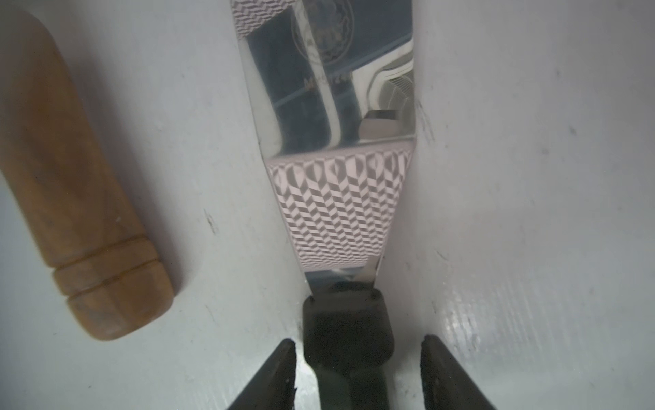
Question: Suppose the wooden roller at pixel 71,198 gets carried past the metal spatula at pixel 340,178 to its far side. Would it go left or right across the image?
Answer: Right.

Question: To centre the wooden roller at pixel 71,198 by extending the frame, which side should I extend, right or left?
Answer: Left.

